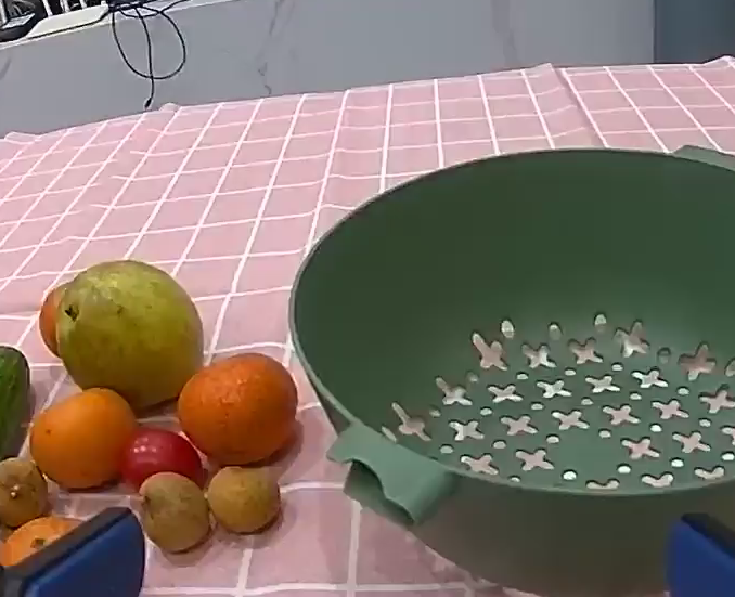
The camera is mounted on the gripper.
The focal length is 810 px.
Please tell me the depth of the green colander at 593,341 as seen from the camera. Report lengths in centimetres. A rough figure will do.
That's 34 cm.
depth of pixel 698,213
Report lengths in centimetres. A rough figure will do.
Estimated at 31 cm.
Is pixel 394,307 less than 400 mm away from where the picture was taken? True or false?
True.
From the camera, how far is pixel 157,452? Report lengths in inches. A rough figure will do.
The camera is 11 in from pixel 157,452.
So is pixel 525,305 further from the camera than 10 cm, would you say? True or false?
True.
